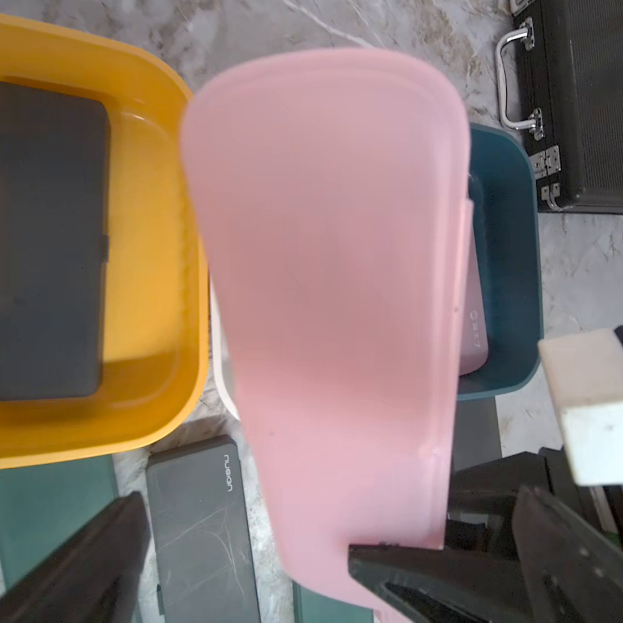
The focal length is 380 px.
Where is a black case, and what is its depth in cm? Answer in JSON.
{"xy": [45, 185], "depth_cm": 25.1}
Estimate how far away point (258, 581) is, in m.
0.329
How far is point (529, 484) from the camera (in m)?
0.158
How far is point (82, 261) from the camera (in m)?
0.259
